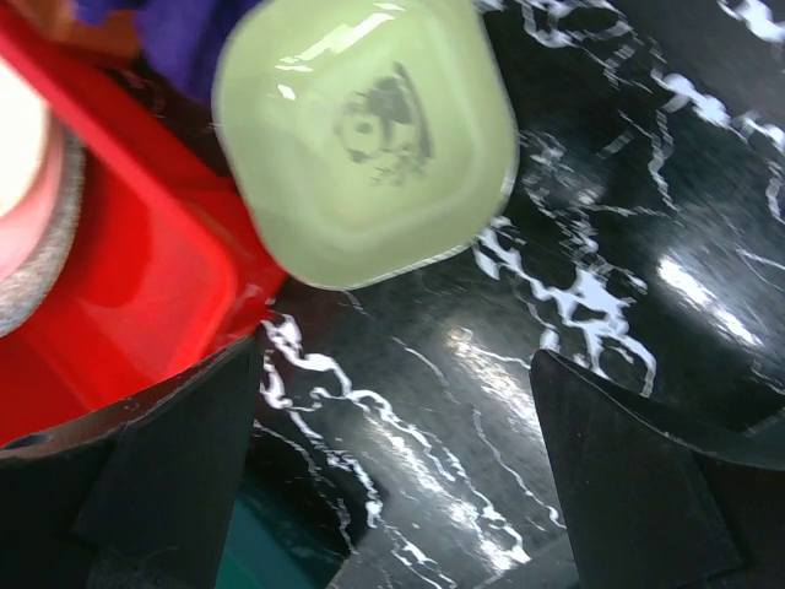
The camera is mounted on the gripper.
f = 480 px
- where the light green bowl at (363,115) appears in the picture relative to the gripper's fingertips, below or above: above
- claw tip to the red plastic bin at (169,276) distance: 25 centimeters
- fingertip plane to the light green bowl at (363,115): 16 centimeters
